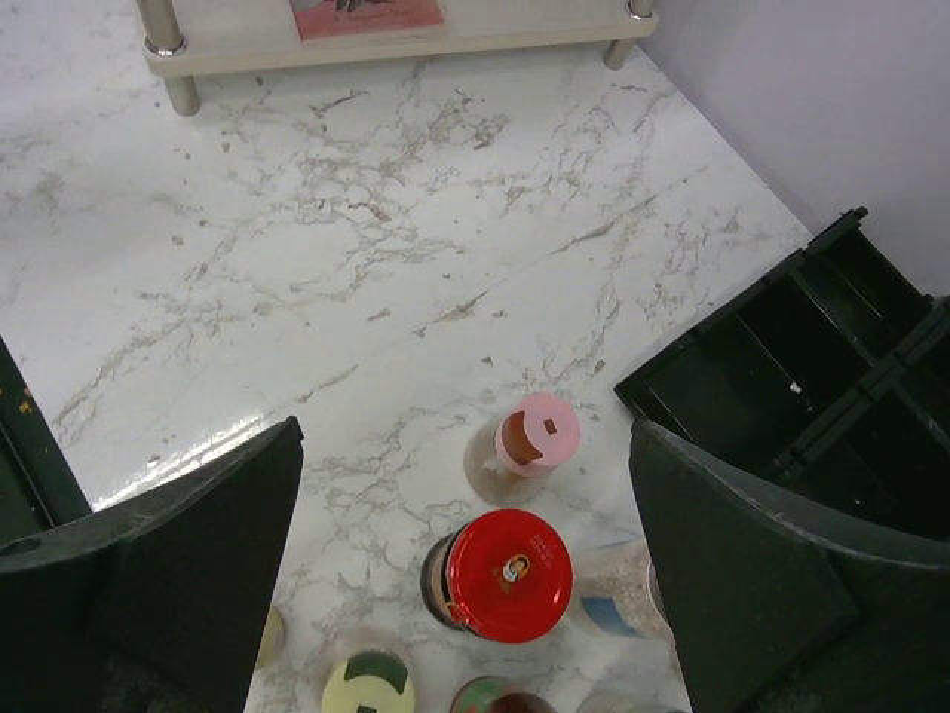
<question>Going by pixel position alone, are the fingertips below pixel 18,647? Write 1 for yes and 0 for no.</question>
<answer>0</answer>
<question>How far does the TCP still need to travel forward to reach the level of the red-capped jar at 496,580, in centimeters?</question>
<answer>about 2.4 cm</answer>
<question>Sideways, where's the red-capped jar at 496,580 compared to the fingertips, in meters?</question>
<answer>0.014 m to the right</answer>
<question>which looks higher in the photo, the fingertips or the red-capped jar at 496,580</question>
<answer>the fingertips</answer>
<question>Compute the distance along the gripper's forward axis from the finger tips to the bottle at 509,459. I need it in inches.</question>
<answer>about 4.3 in</answer>
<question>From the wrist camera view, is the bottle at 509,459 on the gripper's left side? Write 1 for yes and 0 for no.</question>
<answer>0</answer>
